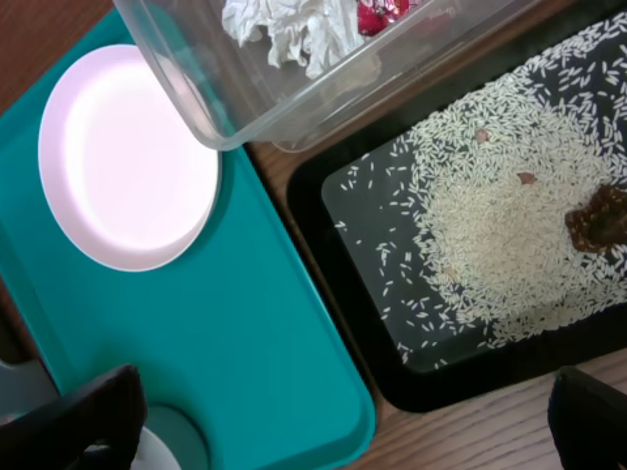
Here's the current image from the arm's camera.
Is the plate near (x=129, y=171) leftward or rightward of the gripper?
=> left
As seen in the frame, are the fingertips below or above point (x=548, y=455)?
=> above
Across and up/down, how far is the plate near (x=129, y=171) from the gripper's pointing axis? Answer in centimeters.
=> 19.0 to the left, 3.3 down
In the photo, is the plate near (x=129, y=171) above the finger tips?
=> yes
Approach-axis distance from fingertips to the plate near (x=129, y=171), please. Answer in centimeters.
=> 28.5
